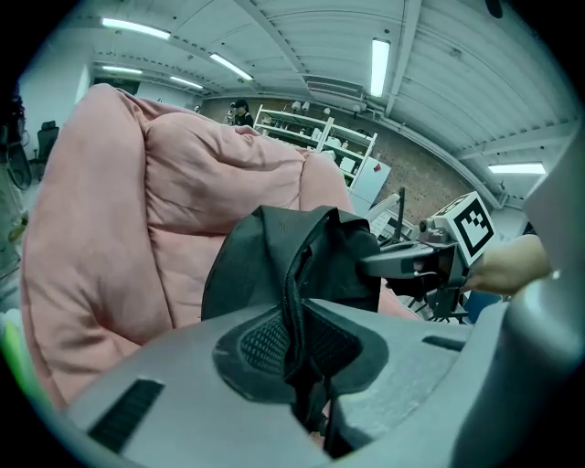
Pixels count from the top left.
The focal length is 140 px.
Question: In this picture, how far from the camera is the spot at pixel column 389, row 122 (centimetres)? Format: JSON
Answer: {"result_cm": 222.2}

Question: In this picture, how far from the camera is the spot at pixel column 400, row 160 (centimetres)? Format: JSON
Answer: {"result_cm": 263.9}

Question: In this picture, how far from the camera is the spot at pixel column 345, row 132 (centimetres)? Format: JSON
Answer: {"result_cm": 255.1}

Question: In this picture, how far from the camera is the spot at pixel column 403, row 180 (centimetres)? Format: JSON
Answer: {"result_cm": 276.3}

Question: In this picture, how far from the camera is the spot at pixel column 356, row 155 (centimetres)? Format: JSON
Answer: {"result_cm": 259.5}

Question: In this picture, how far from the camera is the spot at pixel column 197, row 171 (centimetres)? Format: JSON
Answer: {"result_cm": 18.5}

